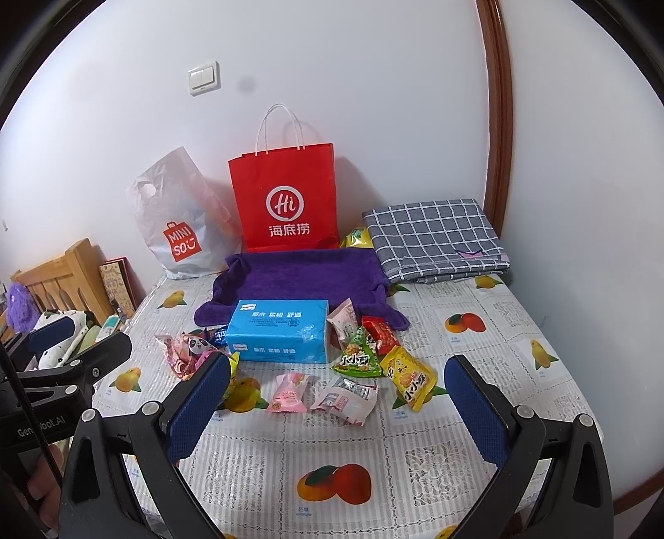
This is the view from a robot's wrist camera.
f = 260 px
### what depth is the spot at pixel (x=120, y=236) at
663mm

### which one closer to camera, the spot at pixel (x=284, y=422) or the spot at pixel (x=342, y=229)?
The spot at pixel (x=284, y=422)

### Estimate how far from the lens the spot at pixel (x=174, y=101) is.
458mm

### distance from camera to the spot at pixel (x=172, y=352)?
359mm

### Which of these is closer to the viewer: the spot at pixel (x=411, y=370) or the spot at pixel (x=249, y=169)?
The spot at pixel (x=411, y=370)

